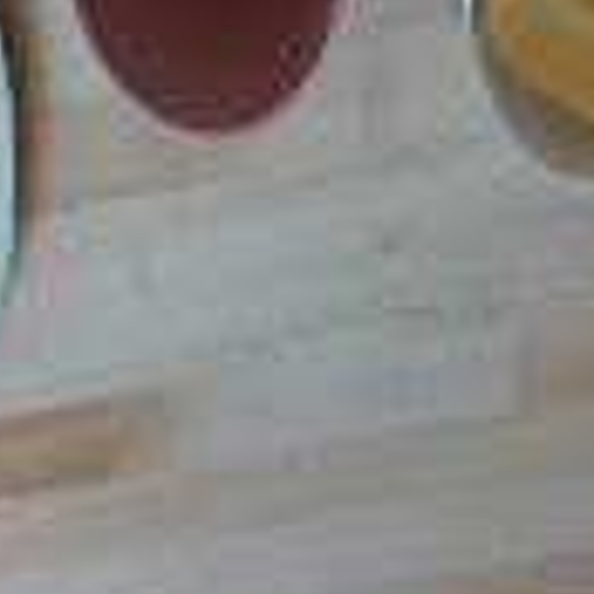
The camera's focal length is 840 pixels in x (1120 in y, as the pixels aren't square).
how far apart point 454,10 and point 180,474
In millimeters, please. Point 454,10 and point 180,474 are 207 millimeters apart.
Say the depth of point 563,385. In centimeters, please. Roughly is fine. Seen from the camera, point 563,385 lies at a depth of 39 centimeters.
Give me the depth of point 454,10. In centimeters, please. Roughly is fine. The camera is separated from point 454,10 by 33 centimeters.
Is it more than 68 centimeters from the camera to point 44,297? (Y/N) N
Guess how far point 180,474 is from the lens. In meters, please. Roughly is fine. The camera sees point 180,474 at a depth of 0.41 meters.
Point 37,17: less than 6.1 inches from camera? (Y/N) N
